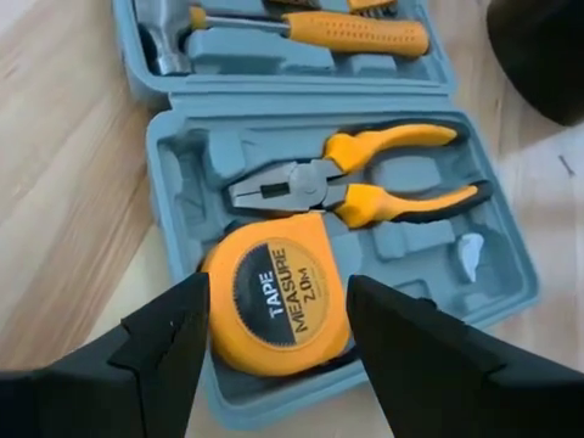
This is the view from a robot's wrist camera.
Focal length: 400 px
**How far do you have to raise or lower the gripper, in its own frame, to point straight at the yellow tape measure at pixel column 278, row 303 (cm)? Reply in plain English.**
The gripper's vertical error to the yellow tape measure at pixel column 278, row 303, expressed in its own frame, is 2.5 centimeters down.

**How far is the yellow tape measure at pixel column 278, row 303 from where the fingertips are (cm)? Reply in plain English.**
The fingertips are 4.2 centimeters from the yellow tape measure at pixel column 278, row 303.

